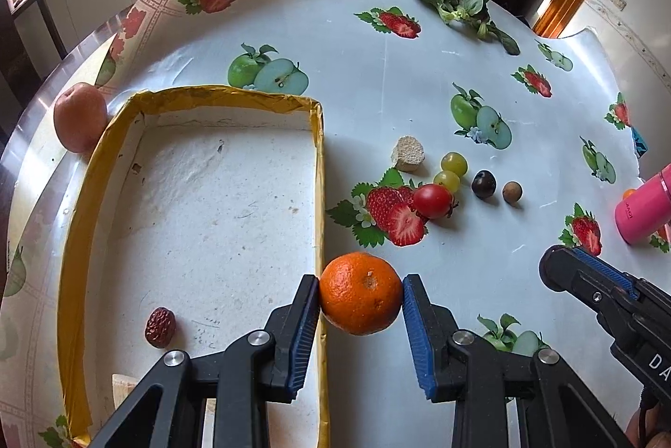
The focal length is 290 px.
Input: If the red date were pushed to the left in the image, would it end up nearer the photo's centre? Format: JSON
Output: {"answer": "no"}
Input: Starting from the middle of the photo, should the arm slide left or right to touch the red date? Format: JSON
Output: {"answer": "left"}
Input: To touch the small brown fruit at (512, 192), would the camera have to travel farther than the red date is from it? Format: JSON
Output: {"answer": "yes"}
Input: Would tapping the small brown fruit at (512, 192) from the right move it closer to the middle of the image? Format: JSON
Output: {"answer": "yes"}
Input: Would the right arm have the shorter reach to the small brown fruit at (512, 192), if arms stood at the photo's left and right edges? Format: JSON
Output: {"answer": "yes"}
